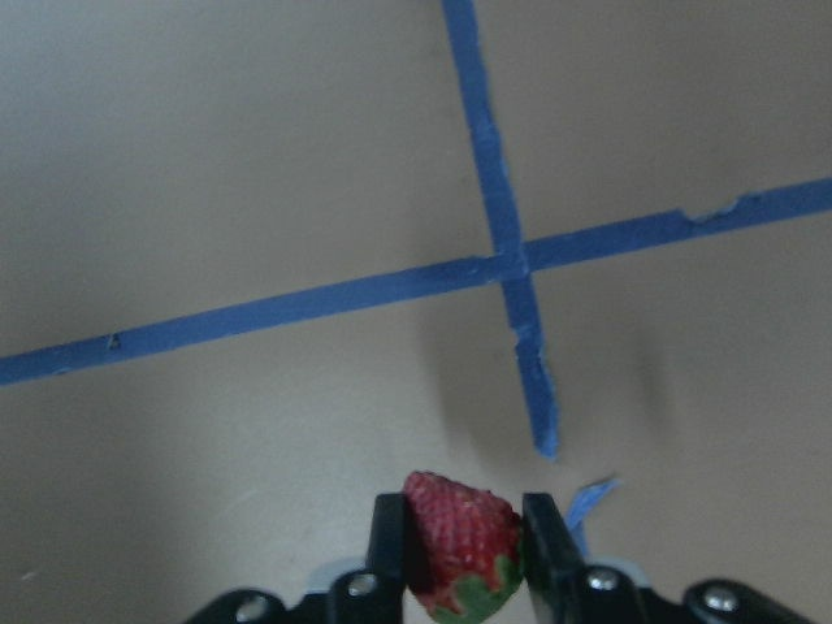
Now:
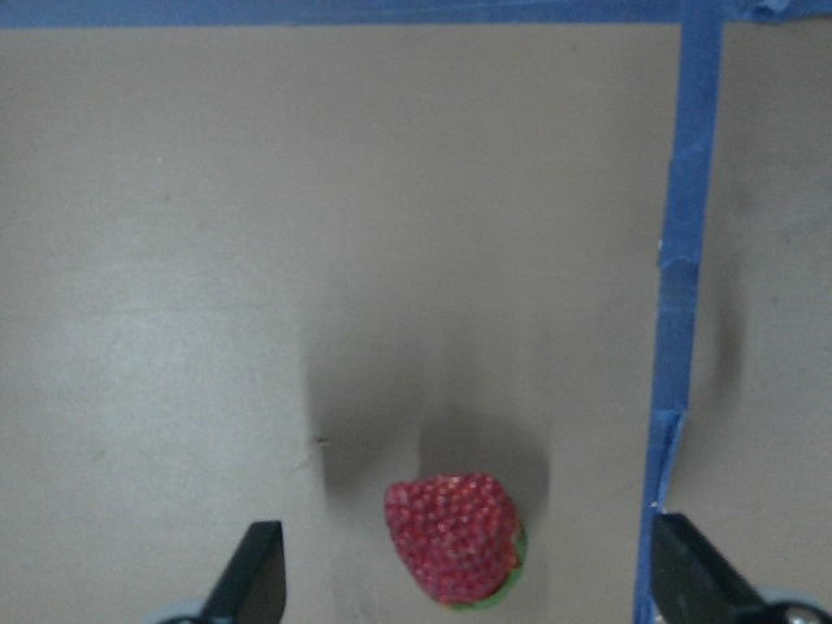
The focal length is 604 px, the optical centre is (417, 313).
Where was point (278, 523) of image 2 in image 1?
on the gripper
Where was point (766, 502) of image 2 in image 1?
out of view
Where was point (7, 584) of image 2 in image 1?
out of view
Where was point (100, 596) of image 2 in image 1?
out of view
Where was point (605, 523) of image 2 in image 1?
out of view
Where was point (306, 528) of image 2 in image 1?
out of view
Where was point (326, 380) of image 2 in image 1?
out of view
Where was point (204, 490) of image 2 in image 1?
out of view
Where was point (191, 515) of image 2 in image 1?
out of view
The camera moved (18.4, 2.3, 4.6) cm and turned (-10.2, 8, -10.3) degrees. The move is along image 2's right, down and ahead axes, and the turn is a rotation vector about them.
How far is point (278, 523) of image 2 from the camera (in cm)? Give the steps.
Match in image 1: it moves with the camera, so can't triangulate
Depth ≈ 14.4 cm
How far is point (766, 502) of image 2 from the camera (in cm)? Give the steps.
Match in image 1: out of view, so can't triangulate
Depth ≈ 16.7 cm
